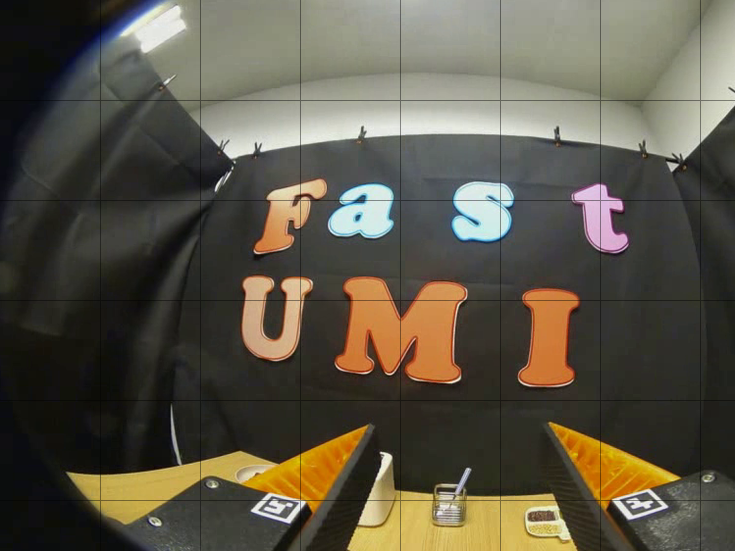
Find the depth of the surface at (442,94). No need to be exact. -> 6 feet
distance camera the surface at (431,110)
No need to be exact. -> 6 feet
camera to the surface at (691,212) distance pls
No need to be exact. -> 2 feet
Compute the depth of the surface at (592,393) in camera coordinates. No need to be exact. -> 2 feet
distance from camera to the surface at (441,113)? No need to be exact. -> 5 feet
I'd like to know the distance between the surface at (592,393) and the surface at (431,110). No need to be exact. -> 6 feet
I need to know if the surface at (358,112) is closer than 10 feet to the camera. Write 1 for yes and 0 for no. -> 1
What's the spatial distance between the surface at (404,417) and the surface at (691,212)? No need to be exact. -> 4 feet
